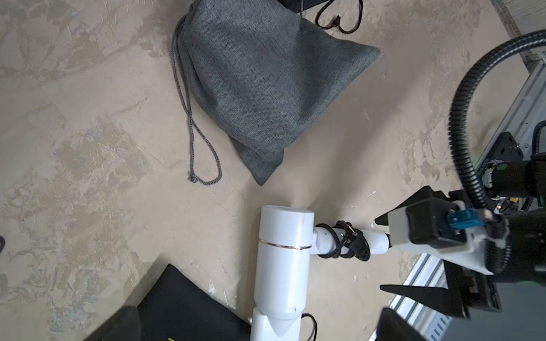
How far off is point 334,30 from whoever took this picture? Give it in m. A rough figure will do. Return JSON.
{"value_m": 0.40}
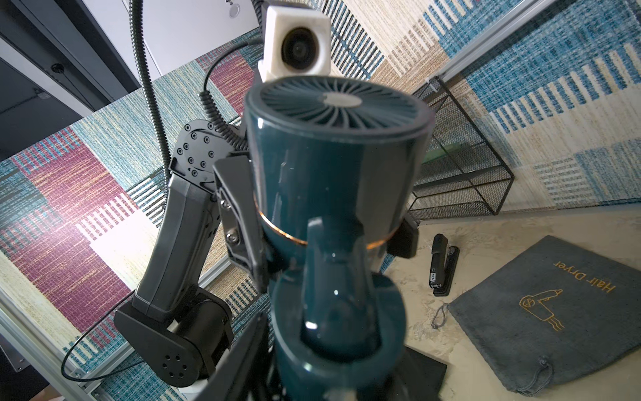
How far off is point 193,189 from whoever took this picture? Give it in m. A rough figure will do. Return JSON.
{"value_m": 0.25}
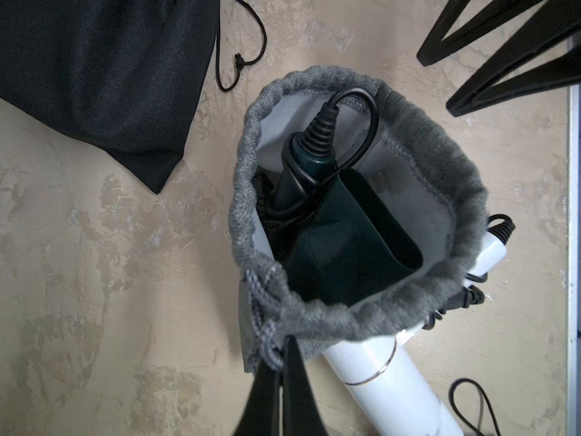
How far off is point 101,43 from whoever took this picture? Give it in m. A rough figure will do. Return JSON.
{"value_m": 0.20}
